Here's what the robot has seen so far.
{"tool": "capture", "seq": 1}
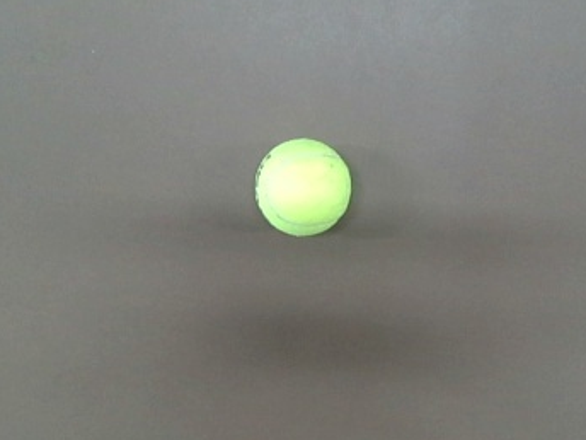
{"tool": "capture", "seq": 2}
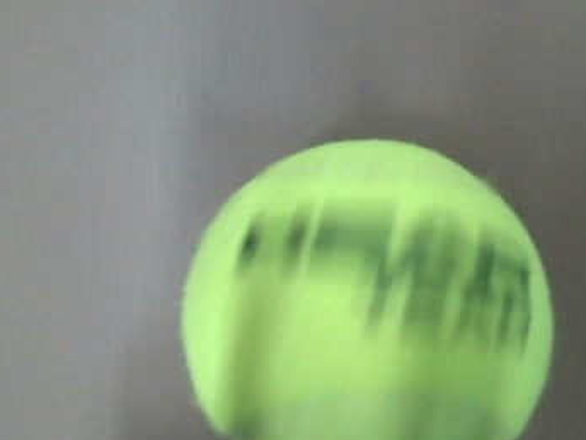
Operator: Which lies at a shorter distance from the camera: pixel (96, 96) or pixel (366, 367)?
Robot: pixel (366, 367)
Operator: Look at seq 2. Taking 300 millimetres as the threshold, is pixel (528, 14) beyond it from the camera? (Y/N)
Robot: N
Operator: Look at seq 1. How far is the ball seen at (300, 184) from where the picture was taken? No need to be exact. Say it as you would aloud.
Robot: four hundred thirty-eight millimetres
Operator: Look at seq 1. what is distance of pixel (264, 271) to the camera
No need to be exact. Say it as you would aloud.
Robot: five hundred three millimetres
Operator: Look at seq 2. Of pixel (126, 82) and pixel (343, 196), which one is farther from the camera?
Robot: pixel (126, 82)
